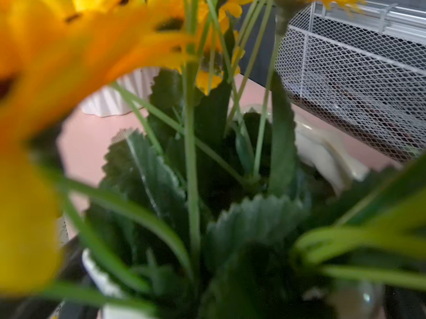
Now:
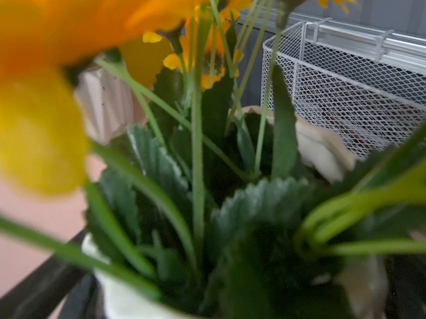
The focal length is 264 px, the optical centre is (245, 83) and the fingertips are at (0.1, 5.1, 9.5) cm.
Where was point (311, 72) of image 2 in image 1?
[320, 42]
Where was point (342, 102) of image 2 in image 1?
[349, 69]
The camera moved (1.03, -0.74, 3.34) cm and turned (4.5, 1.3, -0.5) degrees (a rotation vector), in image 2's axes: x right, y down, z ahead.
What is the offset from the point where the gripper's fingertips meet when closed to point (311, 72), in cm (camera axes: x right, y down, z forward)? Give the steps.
Same point in image 1: (320, 42)
Lens distortion: small
With the camera's turn undone = (320, 42) rotated by (-4.5, -1.3, 0.5) degrees = (313, 64)
Disparity in y = 64 - 72 = -8 px, too small to triangulate
Estimated depth ≈ 27.0 cm
Right of the camera = (x - centre x) · depth / focal length = (311 - 245) · 27.0 / 264 = 6.8 cm
Down from the camera = (y - centre y) · depth / focal length = (72 - 83) · 27.0 / 264 = -1.1 cm
Offset = (right, down, depth) - fingertips = (6.8, -1.1, 27.0) - (0.1, 5.1, 9.5) = (6.7, -6.2, 17.5) cm
Would the fingertips close on that exact spot? no
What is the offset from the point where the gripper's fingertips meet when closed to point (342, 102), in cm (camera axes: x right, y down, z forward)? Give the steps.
Same point in image 1: (349, 69)
Lens distortion: small, but non-square pixels can throw off triangulation
Estimated depth ≈ 27.1 cm
Right of the camera ≈ 10.0 cm
Down from the camera ≈ 1.7 cm
Offset = (right, down, depth) - fingertips = (10.0, 1.7, 27.1) - (0.1, 5.1, 9.5) = (9.9, -3.4, 17.6) cm
Would the fingertips close on that exact spot? no
